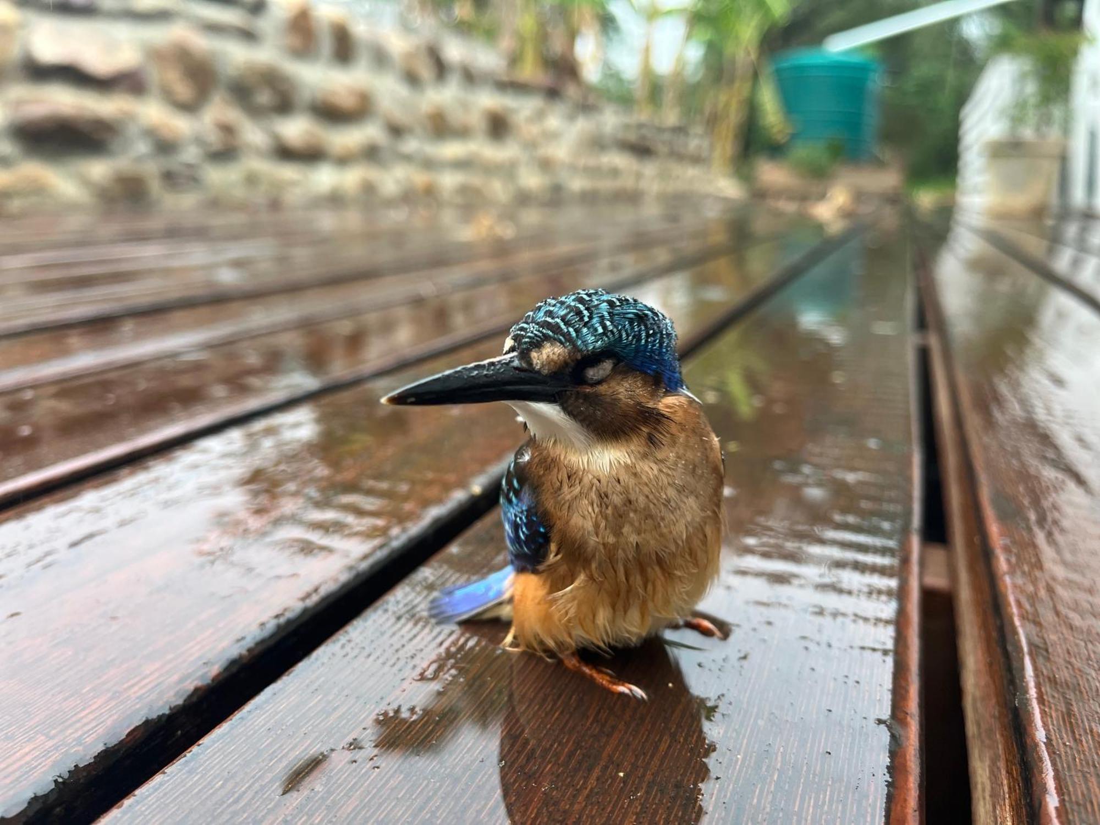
(1) Find which of point x=907, y=504 and the kingfisher bird @ x=594, y=480 lies farther from the camera.
Solution: It's point x=907, y=504.
(2) Say whether point x=148, y=611 is located less than 20 inches from the camera that shot this.
Solution: yes
(3) How far is the kingfisher bird @ x=594, y=480 from point x=148, y=611?
Solution: Roughly 3.5 inches in a straight line.
(4) From the viewpoint of this shot, is point x=431, y=684 under 5.3 inches away?
Solution: no
(5) If I'm looking through this camera, how far away is point x=304, y=695?
Solution: Roughly 7.9 inches.
